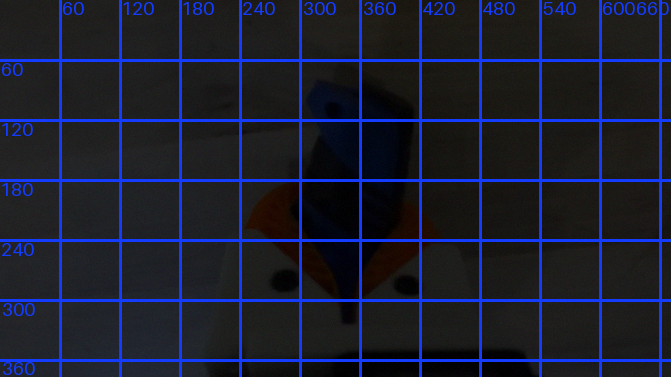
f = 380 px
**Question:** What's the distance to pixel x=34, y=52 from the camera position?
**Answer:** Depth: 0.196m.

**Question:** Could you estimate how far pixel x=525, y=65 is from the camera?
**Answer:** About 0.190m.

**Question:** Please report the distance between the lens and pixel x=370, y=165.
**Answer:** Somewhere near 0.167m.

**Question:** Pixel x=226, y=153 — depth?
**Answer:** Pixel x=226, y=153 sits about 0.214m away.

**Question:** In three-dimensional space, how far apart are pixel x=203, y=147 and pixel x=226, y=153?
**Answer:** Straight line: 0.013m.

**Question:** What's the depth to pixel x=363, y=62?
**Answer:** About 0.192m.

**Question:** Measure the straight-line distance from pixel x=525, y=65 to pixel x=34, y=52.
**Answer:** I'd say 0.249m.

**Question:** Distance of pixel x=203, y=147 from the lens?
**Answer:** 0.213m from the camera.

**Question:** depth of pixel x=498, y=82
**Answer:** It's 0.194m away.

